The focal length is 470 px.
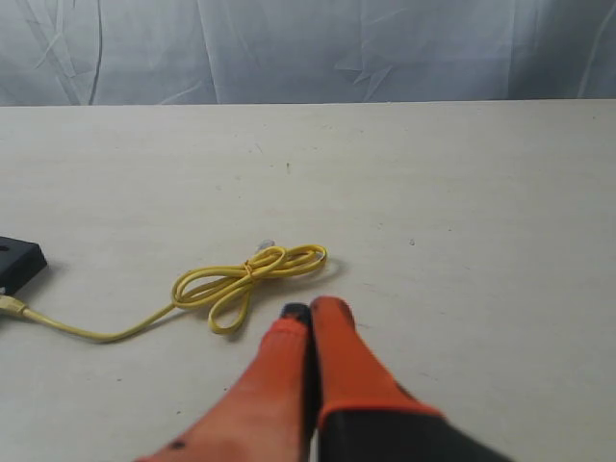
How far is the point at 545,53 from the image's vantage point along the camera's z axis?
70.3 centimetres

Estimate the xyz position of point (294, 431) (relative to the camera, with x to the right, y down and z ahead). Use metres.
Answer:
(-0.002, 0.030, 0.066)

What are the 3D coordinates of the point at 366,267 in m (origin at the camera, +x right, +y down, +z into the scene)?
(0.048, 0.045, 0.382)

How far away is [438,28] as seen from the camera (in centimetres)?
69.9

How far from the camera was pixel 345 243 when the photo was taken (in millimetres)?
407

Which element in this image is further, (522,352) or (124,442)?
(522,352)

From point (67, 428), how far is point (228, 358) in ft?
0.323

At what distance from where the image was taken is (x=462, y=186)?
0.473 meters

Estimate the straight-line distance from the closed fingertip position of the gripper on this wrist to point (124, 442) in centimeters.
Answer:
20.6

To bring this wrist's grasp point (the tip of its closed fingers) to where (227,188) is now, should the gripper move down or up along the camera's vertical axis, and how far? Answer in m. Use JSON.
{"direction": "up", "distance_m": 0.058}

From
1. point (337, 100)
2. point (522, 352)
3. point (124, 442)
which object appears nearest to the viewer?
point (124, 442)

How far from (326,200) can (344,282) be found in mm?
115

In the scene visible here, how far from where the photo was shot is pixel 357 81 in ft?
2.485

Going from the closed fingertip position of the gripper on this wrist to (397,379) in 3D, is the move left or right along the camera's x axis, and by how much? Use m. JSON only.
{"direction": "right", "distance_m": 0.055}

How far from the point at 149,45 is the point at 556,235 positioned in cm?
65.6

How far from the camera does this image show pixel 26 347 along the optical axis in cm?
32.8

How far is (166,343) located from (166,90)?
0.582 meters

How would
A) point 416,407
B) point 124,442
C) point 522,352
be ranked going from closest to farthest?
point 416,407 < point 124,442 < point 522,352

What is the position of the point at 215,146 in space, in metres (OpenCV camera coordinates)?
(-0.109, -0.078, 0.567)

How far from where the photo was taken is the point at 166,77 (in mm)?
794

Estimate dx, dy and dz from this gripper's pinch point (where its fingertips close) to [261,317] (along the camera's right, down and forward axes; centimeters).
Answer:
(-3.4, 4.2, 22.1)

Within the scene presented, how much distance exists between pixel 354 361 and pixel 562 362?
0.274 meters

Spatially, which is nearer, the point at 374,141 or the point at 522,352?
the point at 522,352

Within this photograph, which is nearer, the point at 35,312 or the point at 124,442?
the point at 124,442

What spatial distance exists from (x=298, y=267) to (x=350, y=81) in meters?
0.472

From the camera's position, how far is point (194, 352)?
0.318 metres

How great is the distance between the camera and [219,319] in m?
0.340
